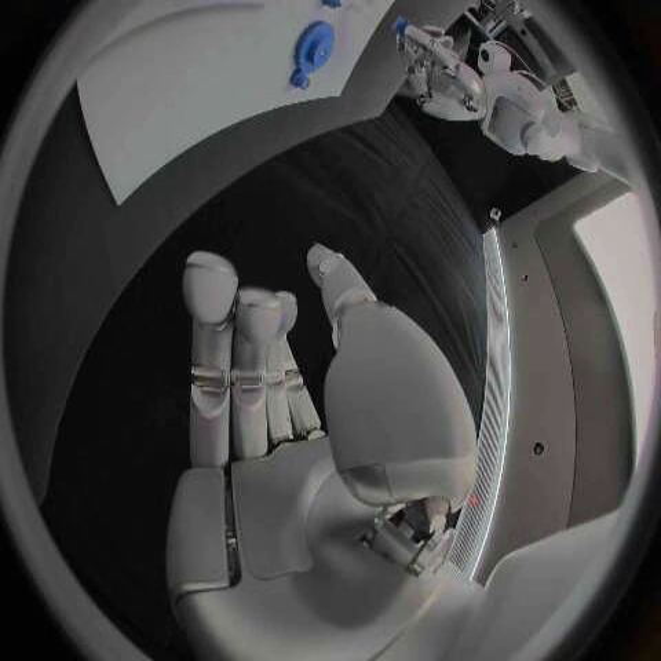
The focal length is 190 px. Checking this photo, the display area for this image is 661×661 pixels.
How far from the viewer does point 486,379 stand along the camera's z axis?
3.409ft

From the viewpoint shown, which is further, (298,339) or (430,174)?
(430,174)

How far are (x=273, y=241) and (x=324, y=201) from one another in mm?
299

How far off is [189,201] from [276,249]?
1.400ft

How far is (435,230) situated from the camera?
1126 mm

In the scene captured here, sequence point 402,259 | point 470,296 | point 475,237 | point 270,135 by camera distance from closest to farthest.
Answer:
point 270,135
point 402,259
point 470,296
point 475,237

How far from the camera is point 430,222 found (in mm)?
1116

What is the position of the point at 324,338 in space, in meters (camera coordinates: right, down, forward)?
(-0.003, 0.021, 0.603)

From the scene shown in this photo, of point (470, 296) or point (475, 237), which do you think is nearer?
point (470, 296)

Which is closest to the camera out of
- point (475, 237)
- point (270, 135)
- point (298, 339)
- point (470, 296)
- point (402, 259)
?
point (270, 135)

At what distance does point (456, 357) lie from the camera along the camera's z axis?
90.4 centimetres

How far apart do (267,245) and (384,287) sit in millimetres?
494

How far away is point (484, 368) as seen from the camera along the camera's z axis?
106.5 cm

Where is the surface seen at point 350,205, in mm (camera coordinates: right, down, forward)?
(118, -468, 795)

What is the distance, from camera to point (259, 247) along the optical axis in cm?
57.3

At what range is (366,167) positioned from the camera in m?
0.941

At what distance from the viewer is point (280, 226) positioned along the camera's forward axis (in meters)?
0.621

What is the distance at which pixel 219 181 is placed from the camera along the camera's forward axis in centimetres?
20.5

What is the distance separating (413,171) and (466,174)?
1172 mm

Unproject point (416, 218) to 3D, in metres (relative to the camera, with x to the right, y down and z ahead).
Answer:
(0.593, -0.582, 1.039)

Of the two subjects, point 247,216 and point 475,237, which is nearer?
point 247,216

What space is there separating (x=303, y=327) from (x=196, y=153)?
475 millimetres

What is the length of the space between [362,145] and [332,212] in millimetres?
678
